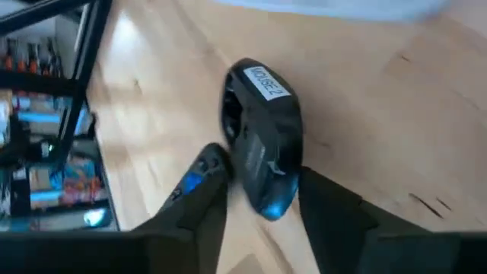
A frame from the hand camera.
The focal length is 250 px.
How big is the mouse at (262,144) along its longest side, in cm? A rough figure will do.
9 cm or so.
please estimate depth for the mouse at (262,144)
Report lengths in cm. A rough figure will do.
Close to 12 cm.
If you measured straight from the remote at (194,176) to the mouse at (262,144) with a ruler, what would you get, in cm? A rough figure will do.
Somewhere around 11 cm.
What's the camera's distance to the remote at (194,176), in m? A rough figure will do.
About 0.21 m from the camera.
